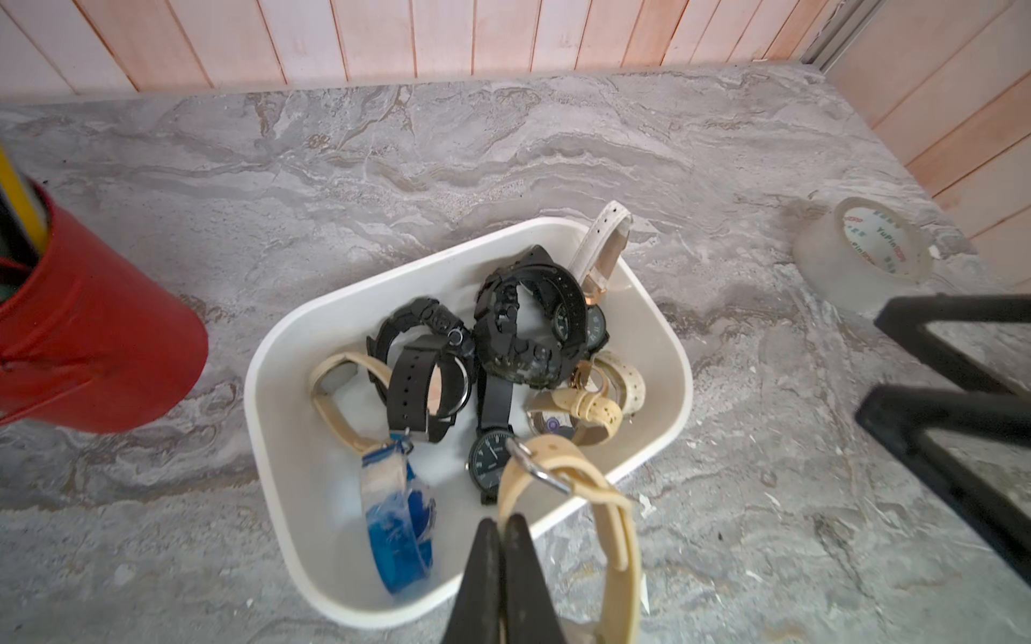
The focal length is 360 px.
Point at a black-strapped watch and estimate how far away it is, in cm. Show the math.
Location: (538, 365)
Opposite edges: (530, 249), (530, 386)
Size in the image = 386 - 249 = 137 px
Physical size ≈ 8.8 cm
Distance = focal length * physical size / size in the image = 360 * 8.8 / 137 = 23.1 cm
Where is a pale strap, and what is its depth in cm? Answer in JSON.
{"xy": [603, 499], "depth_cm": 9.3}
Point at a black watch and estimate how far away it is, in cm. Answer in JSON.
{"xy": [420, 410], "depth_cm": 18.1}
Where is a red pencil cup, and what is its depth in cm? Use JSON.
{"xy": [102, 343], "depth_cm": 17.7}
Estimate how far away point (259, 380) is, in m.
0.186
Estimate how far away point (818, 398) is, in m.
0.307
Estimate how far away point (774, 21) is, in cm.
47.9
